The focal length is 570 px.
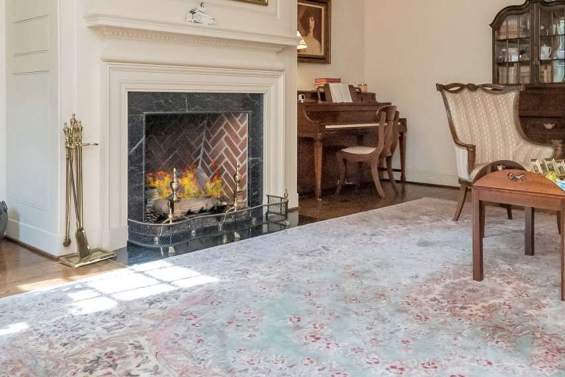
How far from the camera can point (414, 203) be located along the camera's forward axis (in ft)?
16.7

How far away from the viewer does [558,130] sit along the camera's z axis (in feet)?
16.7

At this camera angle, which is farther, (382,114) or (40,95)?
(382,114)

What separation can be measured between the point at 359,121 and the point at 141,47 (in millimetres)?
2786

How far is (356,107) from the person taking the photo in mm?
5817

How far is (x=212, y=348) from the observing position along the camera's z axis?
7.18ft

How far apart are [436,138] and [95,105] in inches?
158

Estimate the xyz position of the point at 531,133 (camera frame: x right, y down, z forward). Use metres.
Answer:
(2.35, -0.54, 5.29)

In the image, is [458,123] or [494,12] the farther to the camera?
[494,12]

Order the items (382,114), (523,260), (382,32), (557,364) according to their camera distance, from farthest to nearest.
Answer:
(382,32), (382,114), (523,260), (557,364)

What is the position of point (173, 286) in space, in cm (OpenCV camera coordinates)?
(-54, 47, 293)

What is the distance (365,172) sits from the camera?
256 inches

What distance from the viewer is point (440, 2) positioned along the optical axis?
6.10 m

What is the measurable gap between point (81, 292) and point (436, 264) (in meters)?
1.87

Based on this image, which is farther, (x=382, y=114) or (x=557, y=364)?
(x=382, y=114)

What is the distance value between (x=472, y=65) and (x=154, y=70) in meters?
3.61

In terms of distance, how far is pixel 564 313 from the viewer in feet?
8.13

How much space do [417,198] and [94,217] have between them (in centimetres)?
303

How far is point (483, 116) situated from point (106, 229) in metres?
2.80

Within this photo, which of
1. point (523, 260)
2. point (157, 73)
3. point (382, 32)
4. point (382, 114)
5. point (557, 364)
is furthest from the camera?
point (382, 32)

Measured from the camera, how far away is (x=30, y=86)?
3.64 metres

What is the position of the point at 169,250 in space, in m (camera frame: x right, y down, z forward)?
(-0.71, 0.37, 3.64)

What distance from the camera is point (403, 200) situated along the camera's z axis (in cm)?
532
